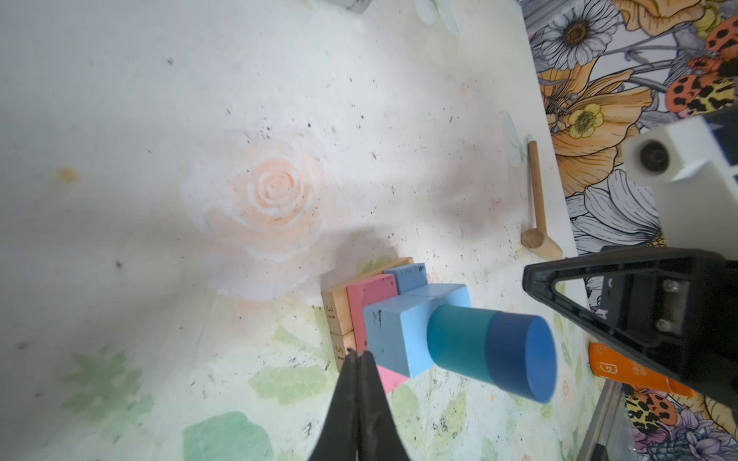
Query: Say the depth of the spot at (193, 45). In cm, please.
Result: About 14.2 cm.
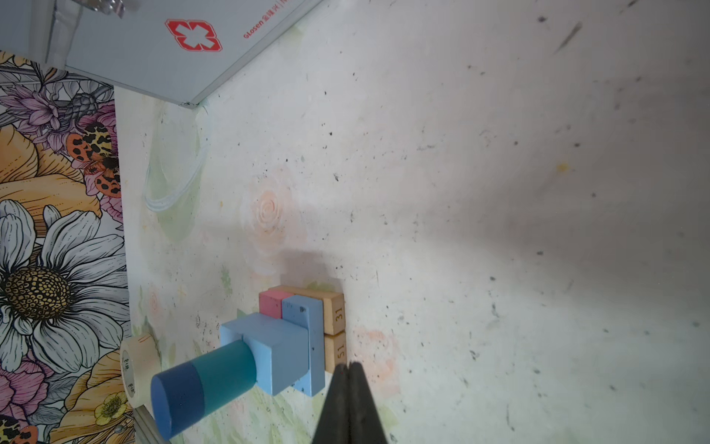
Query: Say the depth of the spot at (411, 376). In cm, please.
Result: About 15.7 cm.
